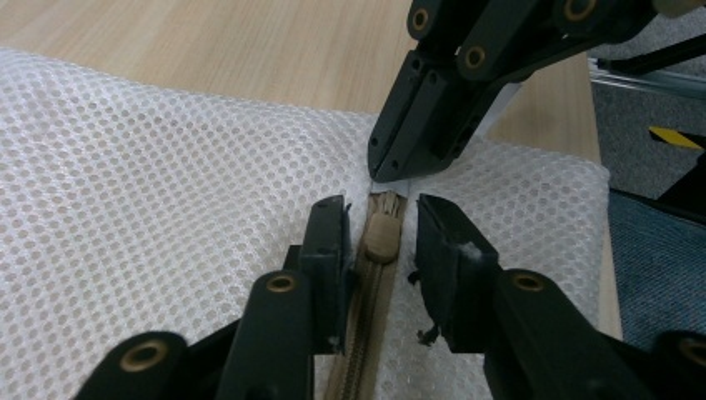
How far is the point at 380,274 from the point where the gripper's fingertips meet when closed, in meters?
0.019

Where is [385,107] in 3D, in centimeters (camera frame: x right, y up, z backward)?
(1.0, 2.7, -10.4)

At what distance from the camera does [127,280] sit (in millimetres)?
105

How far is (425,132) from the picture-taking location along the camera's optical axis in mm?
97

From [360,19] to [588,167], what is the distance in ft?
0.385

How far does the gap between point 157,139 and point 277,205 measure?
51 millimetres

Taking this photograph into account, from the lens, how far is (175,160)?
12.4cm

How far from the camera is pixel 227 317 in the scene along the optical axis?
100 millimetres

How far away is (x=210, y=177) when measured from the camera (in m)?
0.121

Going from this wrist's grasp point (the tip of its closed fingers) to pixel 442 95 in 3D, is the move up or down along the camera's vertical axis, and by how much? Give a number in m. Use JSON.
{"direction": "up", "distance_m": 0.032}

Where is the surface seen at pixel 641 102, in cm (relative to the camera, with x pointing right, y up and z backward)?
(79.7, 26.5, -97.9)

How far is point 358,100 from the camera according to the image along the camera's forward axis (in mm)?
146

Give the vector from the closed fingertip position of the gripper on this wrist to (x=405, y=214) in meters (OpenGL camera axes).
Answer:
(0.006, 0.002, 0.000)

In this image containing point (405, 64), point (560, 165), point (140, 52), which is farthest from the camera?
point (140, 52)

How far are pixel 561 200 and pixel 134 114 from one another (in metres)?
0.150

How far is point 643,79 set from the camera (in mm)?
1007

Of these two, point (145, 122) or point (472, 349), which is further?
point (145, 122)

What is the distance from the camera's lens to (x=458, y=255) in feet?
0.223

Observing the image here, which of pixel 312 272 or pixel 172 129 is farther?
pixel 172 129

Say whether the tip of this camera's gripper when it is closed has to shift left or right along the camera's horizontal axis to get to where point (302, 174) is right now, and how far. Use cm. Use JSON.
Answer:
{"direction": "left", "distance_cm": 2.7}

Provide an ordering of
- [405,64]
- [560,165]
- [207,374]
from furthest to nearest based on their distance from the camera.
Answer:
[560,165]
[405,64]
[207,374]

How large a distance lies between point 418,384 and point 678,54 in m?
1.256

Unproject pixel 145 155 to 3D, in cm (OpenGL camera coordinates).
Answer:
(-7.1, 1.5, -12.4)

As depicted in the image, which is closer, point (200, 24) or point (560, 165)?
point (560, 165)

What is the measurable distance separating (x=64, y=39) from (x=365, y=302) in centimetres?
16.6

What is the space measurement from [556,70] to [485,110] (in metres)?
0.094

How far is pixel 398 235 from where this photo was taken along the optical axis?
105 mm
